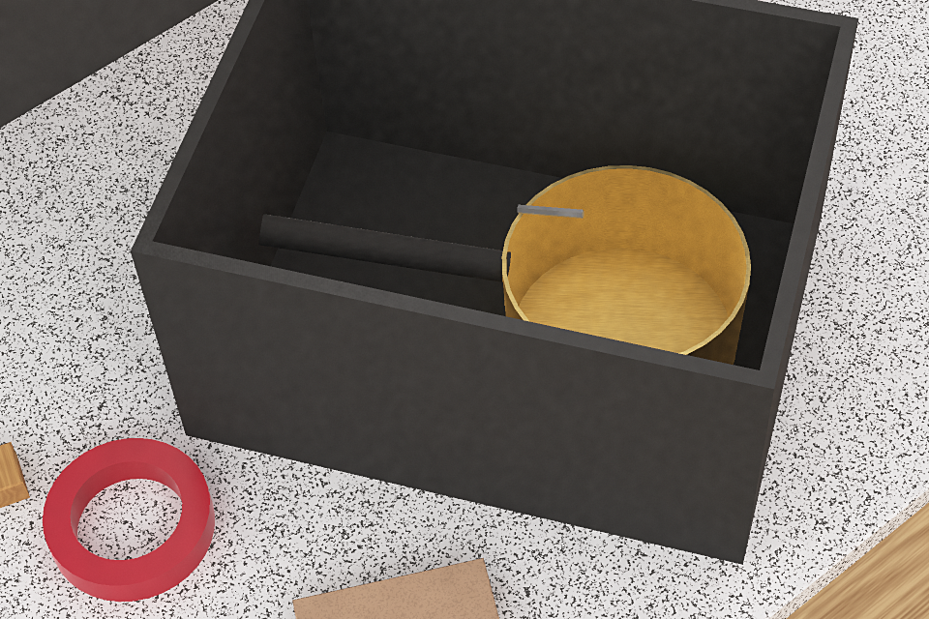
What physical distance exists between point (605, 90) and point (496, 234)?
0.144 metres

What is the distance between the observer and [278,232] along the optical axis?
1.310 meters

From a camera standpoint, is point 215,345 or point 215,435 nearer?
point 215,345

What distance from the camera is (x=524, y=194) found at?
1.474 metres

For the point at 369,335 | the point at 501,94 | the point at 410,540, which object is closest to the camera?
the point at 369,335

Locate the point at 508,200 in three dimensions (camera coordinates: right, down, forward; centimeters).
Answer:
(3.4, -8.3, 147.2)

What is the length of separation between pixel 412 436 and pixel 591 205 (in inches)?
9.26

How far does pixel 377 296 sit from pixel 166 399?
28.6cm

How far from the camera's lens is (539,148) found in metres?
1.461

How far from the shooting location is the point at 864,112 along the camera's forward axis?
4.962ft

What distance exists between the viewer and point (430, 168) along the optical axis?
1492 millimetres

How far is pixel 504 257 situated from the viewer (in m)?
1.323

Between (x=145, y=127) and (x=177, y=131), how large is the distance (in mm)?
26

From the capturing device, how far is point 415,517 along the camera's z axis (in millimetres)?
1321

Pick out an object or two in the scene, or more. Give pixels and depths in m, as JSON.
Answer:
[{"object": "pot", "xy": [592, 267], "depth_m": 1.428}]

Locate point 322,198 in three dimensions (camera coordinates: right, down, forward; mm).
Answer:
(-109, -85, 1479)

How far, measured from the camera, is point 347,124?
4.930 ft

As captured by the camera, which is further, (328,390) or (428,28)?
(428,28)
